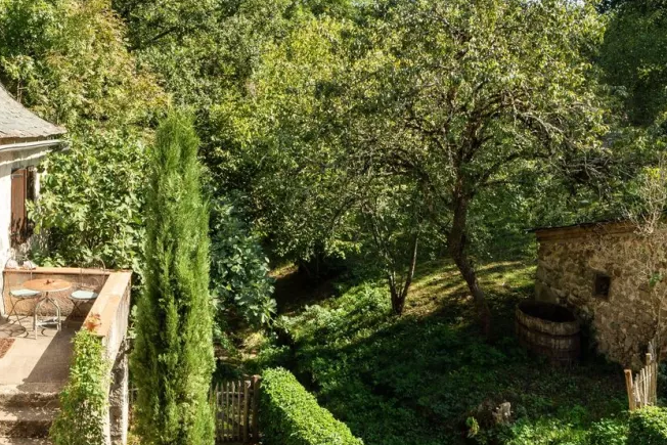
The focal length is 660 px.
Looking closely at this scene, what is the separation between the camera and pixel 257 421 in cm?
1228

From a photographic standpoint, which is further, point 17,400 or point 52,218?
point 52,218

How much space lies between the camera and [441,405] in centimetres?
1216

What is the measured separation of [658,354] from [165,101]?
35.5ft

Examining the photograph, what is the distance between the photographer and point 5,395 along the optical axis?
6734 millimetres

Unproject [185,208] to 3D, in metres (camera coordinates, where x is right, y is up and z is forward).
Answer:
(-1.49, 0.14, 6.29)

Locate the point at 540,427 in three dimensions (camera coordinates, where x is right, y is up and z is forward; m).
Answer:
(3.02, -3.19, 11.25)

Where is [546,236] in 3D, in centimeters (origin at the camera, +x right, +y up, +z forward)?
(407, -29, 1474)

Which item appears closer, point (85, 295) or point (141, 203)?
point (85, 295)

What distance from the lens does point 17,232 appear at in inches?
401

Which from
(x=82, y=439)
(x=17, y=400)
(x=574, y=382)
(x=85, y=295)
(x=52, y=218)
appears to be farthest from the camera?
(x=574, y=382)

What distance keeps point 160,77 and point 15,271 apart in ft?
33.6

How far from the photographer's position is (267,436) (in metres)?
11.6

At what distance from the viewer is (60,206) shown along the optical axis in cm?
1074

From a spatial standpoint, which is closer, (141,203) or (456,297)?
(141,203)

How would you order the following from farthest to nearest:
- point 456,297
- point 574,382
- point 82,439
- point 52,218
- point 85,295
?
point 456,297 → point 574,382 → point 52,218 → point 85,295 → point 82,439

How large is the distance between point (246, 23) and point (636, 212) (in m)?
14.0

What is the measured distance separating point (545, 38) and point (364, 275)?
25.8 ft

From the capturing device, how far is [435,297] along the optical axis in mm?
16597

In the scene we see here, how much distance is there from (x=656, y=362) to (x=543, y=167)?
3650 millimetres

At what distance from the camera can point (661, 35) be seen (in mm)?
23262

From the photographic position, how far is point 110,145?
11.9 metres

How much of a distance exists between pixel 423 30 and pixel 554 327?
5.93 m
